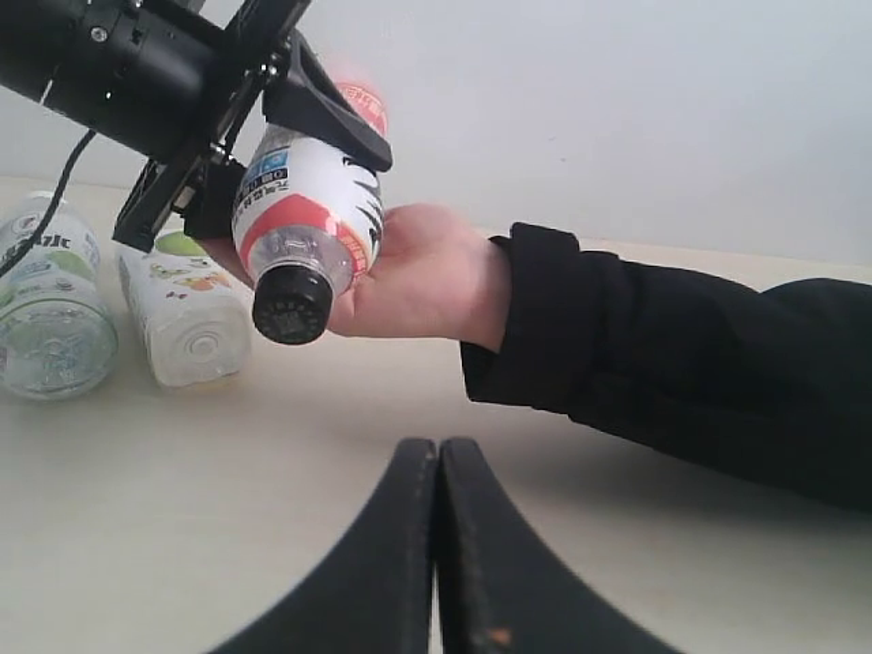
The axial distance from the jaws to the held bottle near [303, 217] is 5.6 in.
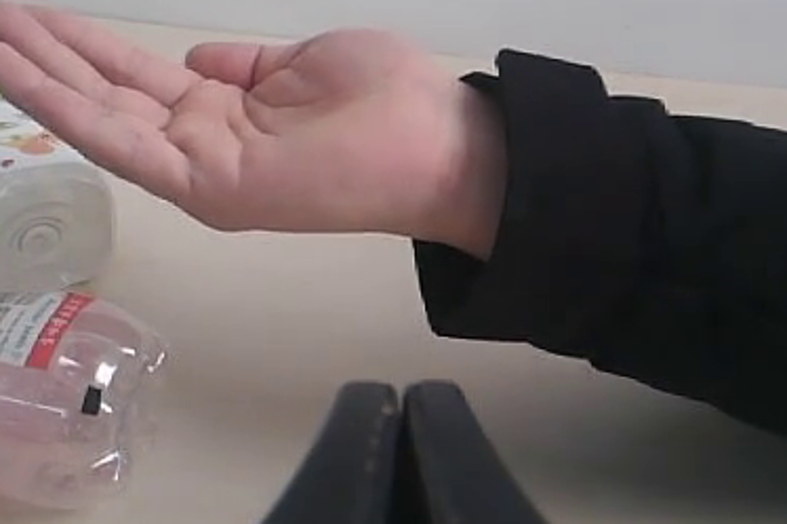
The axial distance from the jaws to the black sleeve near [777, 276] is 6.1 in.
